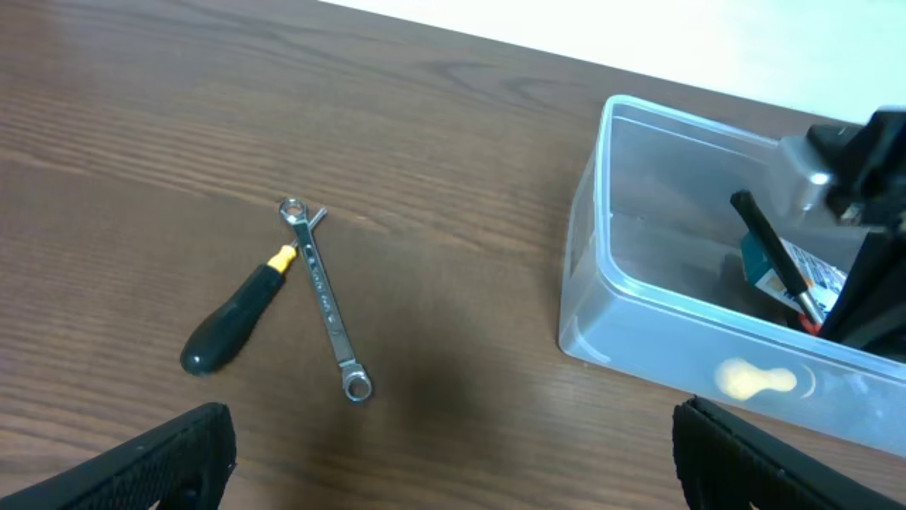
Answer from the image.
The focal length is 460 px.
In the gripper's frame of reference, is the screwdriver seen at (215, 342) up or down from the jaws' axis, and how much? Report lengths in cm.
down 8.5
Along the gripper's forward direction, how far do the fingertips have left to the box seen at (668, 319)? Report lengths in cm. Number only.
12.3
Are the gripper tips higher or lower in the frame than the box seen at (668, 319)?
lower
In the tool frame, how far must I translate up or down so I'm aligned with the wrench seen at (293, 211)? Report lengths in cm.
down 5.0
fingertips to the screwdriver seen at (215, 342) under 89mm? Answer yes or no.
no
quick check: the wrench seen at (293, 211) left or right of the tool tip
left
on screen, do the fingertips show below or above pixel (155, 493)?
above
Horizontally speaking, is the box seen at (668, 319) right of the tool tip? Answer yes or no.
yes
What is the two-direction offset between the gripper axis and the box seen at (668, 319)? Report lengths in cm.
right 10.8, down 5.8
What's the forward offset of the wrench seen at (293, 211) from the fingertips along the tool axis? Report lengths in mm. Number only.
255
